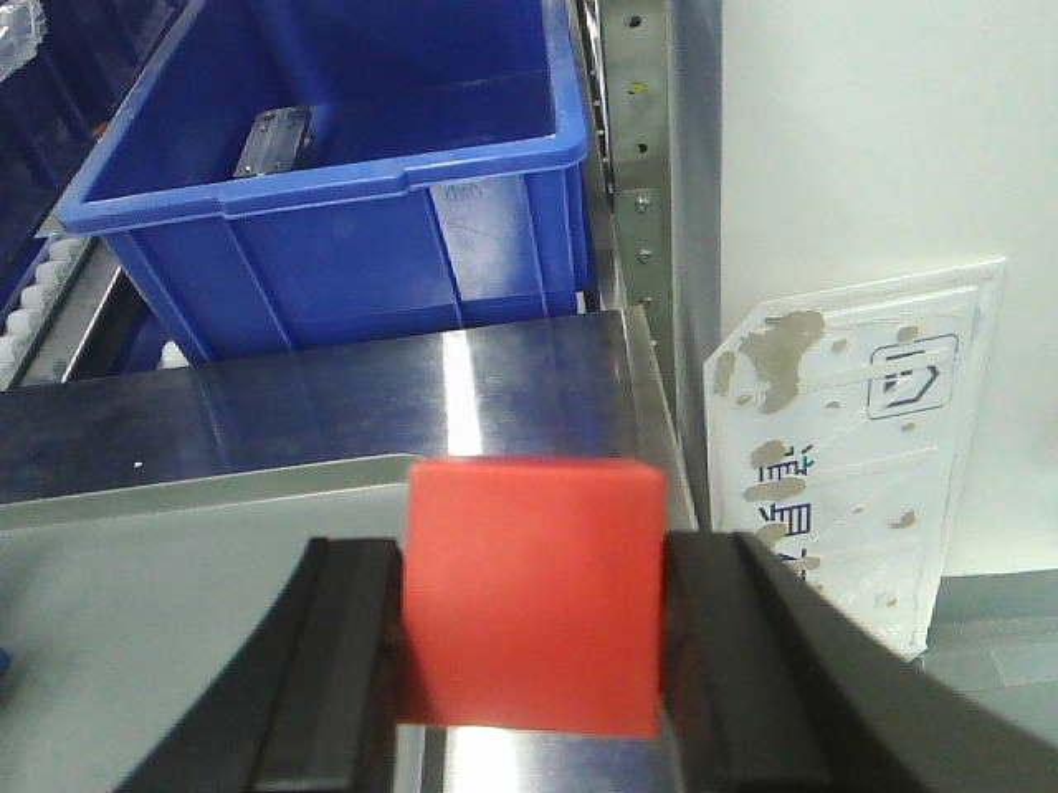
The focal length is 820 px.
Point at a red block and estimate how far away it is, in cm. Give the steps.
Pixel: (534, 552)
Endpoints: (527, 728), (536, 458)
Span in pixels = sqrt((536 - 527)^2 + (728 - 458)^2) = 270 px
True span: about 3.6 cm
Distance = focal length * true span / span in pixels = 820 * 3.6 / 270 = 10.9 cm
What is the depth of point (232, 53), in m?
0.802
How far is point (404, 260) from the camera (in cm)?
56.4
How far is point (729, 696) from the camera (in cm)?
8.4
